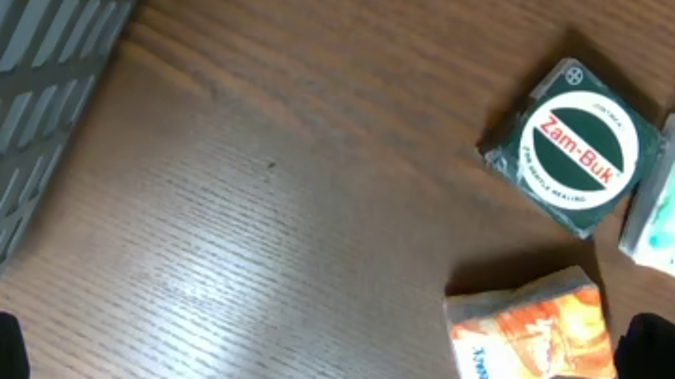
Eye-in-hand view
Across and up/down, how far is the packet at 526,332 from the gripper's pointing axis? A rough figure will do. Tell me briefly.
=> Move 10 cm to the right and 14 cm down.
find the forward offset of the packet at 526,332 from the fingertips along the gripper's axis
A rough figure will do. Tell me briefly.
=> That'd be 15 cm.
